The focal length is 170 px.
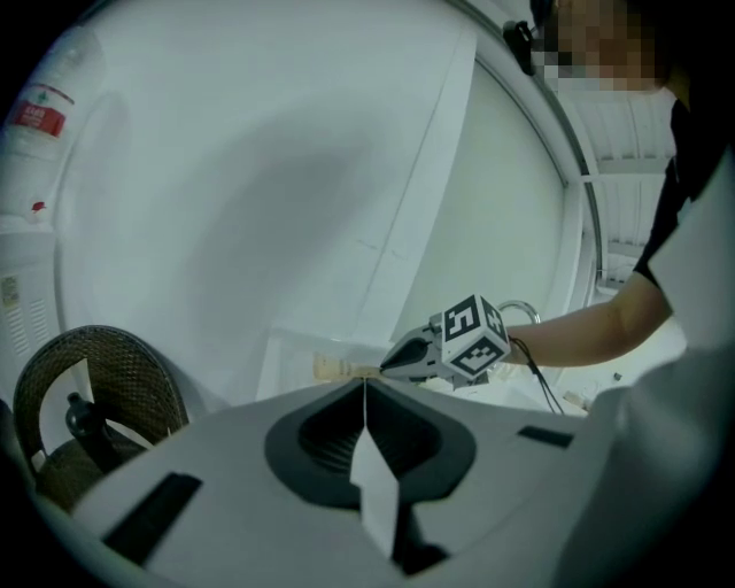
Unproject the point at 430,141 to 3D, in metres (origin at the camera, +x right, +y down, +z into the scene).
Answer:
(0.146, -0.353, 0.314)

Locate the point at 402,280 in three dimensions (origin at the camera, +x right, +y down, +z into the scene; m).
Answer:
(0.076, -0.027, 0.368)

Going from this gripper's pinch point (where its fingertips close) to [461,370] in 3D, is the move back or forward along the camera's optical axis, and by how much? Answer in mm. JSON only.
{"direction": "forward", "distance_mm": 79}

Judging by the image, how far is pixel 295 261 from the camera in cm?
29.2

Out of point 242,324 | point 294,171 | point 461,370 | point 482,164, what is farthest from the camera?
point 482,164

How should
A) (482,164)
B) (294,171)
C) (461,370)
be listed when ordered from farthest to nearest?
(482,164) → (294,171) → (461,370)

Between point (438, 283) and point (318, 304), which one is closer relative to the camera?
point (318, 304)

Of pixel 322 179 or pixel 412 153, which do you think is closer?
pixel 322 179

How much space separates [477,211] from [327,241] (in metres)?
0.60

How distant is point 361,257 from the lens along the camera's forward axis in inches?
12.92

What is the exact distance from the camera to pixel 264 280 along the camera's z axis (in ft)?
0.92

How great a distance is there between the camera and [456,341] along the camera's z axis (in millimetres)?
189

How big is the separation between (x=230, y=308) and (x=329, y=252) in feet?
0.70

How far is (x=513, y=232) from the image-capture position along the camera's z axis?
629 millimetres

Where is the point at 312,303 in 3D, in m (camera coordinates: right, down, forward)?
(-0.103, 0.020, 0.318)

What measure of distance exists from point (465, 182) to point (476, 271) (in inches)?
13.65

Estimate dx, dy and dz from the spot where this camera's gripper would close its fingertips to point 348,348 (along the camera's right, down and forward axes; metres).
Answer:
(-0.046, 0.058, 0.229)

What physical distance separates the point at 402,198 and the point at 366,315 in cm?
25.5

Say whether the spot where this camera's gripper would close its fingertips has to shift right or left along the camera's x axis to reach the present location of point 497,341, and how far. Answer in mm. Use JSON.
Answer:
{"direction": "right", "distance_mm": 138}

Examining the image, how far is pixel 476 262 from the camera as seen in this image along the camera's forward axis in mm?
598

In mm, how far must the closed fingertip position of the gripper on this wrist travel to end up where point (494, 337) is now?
141

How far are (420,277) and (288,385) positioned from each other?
483mm

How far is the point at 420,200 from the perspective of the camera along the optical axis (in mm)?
339

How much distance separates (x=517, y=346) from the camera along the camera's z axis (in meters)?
0.20

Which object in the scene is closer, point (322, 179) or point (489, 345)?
point (489, 345)

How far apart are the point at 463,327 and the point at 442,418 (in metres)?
0.16

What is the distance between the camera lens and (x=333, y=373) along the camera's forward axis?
256 mm
